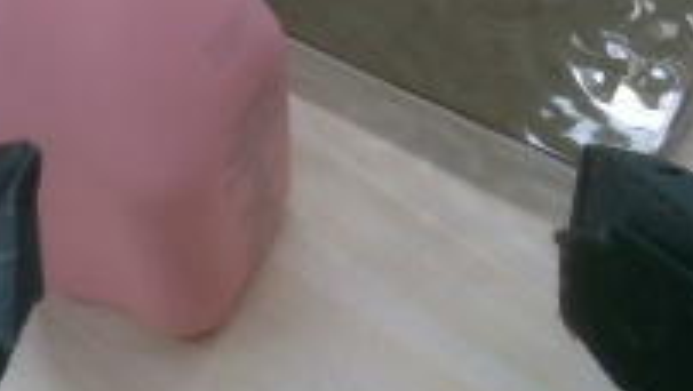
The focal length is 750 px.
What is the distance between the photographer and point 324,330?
0.211 m

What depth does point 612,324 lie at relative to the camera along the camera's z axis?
9.6cm

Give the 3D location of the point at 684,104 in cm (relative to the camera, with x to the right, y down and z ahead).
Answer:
(9.4, -2.6, 22.5)

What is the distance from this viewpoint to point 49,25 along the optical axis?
0.139 metres

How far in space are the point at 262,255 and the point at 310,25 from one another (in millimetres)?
106

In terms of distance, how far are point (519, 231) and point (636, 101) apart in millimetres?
50

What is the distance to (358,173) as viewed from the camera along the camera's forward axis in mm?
251

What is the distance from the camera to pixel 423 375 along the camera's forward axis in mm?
204

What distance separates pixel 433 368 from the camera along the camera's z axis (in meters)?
0.205

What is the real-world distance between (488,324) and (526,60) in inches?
3.18

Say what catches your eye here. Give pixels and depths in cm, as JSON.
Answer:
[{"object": "bottle", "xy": [125, 135], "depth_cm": 14.9}]

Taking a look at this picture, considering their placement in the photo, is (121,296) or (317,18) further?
(317,18)

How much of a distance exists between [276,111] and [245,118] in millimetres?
21

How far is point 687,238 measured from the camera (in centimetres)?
8.4

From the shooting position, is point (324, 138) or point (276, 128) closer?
point (276, 128)

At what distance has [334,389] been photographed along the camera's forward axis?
0.654 ft

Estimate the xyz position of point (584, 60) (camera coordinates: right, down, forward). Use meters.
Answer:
(0.068, -0.040, 0.225)

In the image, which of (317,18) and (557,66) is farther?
(317,18)
